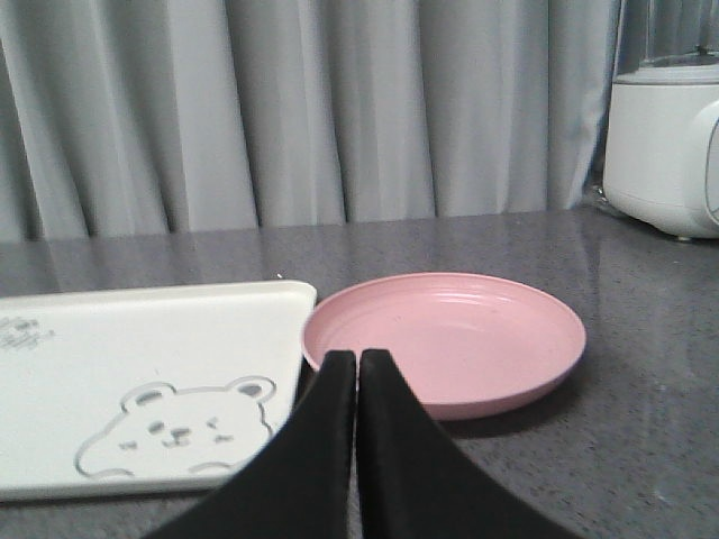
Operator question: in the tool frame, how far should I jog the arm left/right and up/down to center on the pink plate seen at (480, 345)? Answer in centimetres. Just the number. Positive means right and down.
[+9.2, +14.1]
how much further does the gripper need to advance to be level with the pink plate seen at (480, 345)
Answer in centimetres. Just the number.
25.6
